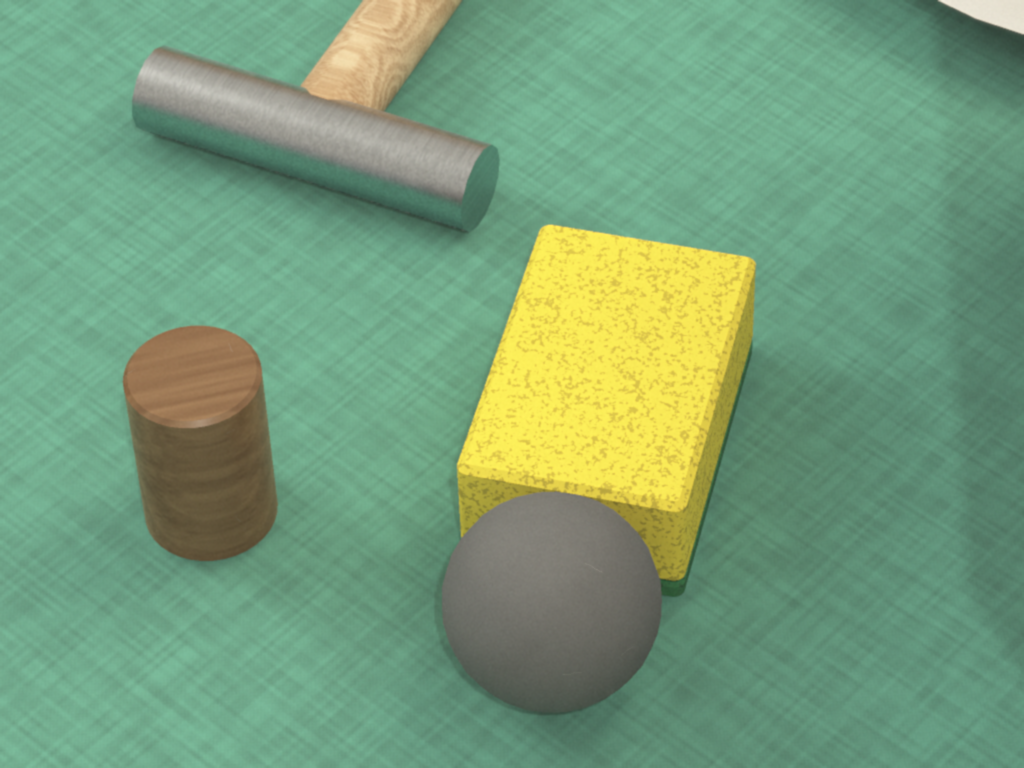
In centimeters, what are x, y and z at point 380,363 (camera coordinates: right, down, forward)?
(-3.8, -0.6, 95.3)

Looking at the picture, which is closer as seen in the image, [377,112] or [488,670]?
[488,670]

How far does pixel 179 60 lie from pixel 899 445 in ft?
0.818

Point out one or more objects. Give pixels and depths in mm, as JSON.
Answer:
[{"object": "sponge", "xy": [616, 386], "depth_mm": 893}, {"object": "ball", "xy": [551, 602], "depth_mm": 828}]

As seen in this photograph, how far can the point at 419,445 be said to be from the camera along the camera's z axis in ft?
3.057

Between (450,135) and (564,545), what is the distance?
18.8cm

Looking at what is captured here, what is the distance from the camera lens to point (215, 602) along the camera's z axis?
0.896 metres

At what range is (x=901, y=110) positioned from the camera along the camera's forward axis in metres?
1.019

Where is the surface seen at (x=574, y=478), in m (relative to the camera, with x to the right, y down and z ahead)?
(0.016, 0.025, 0.871)

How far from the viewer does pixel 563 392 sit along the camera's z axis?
2.926ft

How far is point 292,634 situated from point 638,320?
0.417 ft

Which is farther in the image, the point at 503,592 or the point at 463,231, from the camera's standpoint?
the point at 463,231

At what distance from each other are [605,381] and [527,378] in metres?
0.021

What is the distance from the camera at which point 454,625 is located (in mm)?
844

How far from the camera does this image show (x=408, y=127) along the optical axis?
0.981 meters

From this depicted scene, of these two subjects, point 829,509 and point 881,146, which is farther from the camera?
point 881,146

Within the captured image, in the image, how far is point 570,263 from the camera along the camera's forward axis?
3.033 feet

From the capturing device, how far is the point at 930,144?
3.308 ft
